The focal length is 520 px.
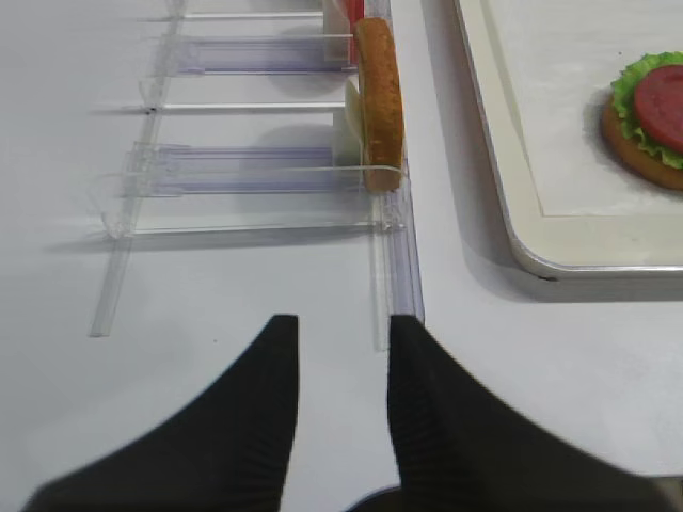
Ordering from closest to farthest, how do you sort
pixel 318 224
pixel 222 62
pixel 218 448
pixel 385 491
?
pixel 218 448
pixel 385 491
pixel 318 224
pixel 222 62

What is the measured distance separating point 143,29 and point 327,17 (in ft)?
0.537

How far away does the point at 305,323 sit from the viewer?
0.959ft

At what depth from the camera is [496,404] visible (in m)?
0.080

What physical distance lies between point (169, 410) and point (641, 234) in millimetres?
291

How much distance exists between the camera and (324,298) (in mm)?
301

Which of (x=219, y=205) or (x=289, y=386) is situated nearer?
(x=289, y=386)

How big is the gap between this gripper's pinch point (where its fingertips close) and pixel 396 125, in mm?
170

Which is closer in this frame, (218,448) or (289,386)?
(218,448)

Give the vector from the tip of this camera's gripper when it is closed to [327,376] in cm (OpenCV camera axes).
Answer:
(-0.9, 4.8, 15.5)

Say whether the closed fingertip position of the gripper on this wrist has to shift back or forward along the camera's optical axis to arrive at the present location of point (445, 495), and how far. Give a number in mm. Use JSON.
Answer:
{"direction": "back", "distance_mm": 55}

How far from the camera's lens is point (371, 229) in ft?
1.073

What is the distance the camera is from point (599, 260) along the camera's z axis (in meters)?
0.314

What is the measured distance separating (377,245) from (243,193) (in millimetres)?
95

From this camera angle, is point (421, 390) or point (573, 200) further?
point (573, 200)

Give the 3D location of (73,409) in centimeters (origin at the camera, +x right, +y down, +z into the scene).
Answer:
(-13.7, 9.0, 26.7)

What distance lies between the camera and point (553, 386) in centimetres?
27.3

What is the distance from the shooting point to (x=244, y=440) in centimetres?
6.8

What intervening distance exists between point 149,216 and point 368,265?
142 millimetres

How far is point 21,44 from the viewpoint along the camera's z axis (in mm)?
425

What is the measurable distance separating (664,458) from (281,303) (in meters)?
0.208

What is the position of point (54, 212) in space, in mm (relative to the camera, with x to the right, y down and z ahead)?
(-182, -12, 334)

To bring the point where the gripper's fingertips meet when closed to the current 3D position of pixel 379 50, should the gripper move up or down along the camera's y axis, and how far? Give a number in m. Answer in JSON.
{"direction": "up", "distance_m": 0.121}

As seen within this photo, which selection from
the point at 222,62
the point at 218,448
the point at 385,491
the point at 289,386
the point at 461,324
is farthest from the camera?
the point at 222,62

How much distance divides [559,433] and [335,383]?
0.114 metres

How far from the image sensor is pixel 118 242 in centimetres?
32.1

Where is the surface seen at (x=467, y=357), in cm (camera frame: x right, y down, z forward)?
(6.7, 6.8, 28.2)
